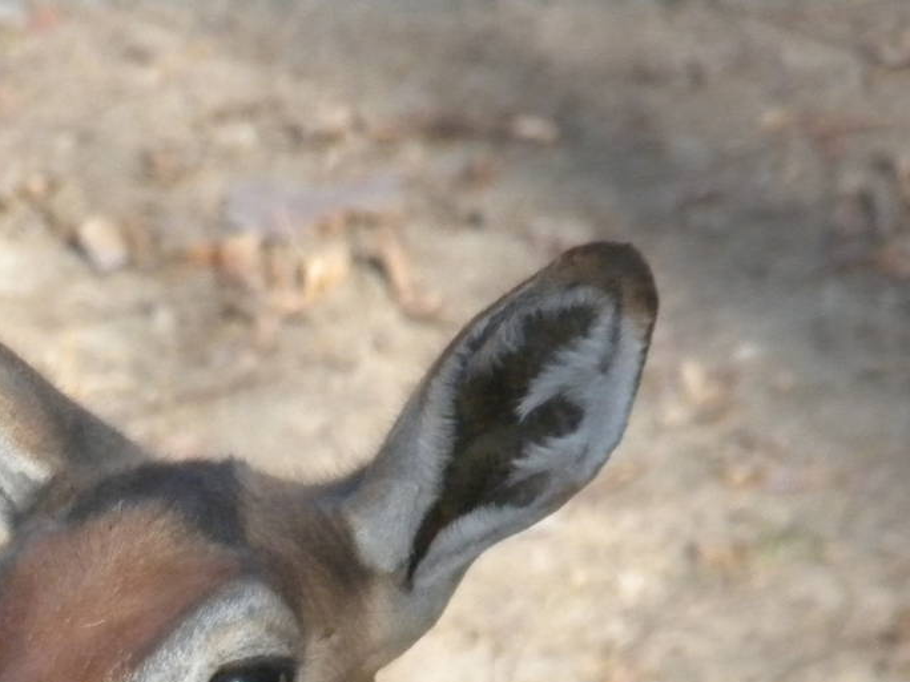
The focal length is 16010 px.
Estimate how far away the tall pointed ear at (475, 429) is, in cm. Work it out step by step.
Opposite edges: (364, 566), (653, 276)
Actual size: about 13.8 cm
Apparent size = sqrt((653 - 364)^2 + (566 - 276)^2) = 409 px
Distance = focal length * actual size / apparent size = 16010 * 13.8 / 409 = 540.2 cm
